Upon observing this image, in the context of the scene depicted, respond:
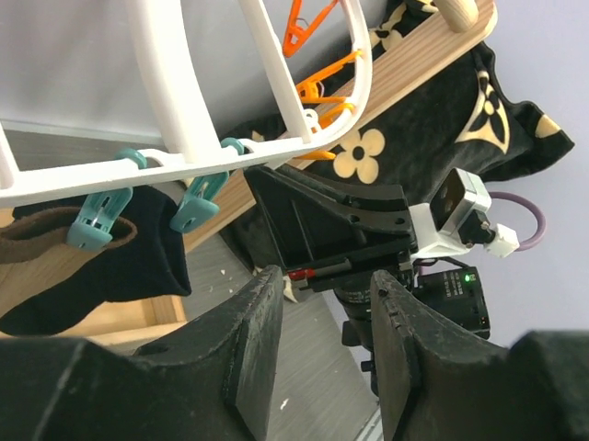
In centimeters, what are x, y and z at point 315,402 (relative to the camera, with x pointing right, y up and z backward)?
(4.2, -36.2, -78.2)

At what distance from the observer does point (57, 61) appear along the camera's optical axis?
0.562 m

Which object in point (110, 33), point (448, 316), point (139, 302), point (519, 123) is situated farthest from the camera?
point (519, 123)

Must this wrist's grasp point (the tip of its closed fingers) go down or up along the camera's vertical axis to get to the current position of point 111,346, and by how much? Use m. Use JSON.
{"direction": "down", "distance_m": 0.135}

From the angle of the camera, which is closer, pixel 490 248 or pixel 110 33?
pixel 490 248

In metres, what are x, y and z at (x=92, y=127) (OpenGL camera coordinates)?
(-0.343, 0.160, -0.711)

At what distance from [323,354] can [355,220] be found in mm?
668

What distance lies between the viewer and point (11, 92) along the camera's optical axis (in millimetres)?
575

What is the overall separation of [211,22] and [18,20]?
0.795 feet

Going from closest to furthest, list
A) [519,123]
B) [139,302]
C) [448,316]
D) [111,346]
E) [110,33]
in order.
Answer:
[448,316], [111,346], [110,33], [139,302], [519,123]

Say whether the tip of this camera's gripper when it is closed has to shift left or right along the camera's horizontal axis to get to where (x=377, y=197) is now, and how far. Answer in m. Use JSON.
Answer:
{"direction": "right", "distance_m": 0.052}

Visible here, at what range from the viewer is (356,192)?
11.87 inches

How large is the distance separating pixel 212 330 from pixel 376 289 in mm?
54

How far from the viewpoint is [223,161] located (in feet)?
0.717

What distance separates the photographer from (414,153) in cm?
68.7

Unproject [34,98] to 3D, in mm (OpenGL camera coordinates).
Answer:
(-371, 175, -603)

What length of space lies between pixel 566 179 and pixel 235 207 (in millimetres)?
611

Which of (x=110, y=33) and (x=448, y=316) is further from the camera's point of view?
(x=110, y=33)

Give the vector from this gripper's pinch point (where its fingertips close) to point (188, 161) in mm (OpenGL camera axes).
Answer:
(-65, 49, -57)

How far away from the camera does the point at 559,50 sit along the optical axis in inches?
26.47

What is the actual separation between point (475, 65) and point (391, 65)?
13.97 inches

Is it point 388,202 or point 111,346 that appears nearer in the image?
point 388,202

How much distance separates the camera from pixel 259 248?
790 millimetres

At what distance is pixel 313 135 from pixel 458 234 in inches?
5.09

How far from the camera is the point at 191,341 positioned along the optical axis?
0.251 ft

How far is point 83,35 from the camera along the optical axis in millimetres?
541

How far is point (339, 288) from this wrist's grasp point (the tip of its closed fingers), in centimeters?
16.6
